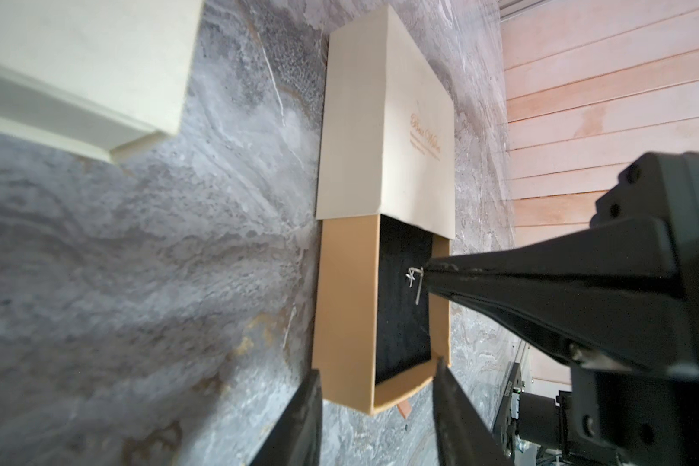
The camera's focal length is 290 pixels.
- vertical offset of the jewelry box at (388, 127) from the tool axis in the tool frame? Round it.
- It's 6 centimetres up.
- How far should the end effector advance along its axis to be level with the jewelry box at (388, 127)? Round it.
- Estimated 6 centimetres.
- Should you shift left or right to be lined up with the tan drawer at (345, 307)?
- left
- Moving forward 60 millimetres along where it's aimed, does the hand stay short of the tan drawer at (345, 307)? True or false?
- False
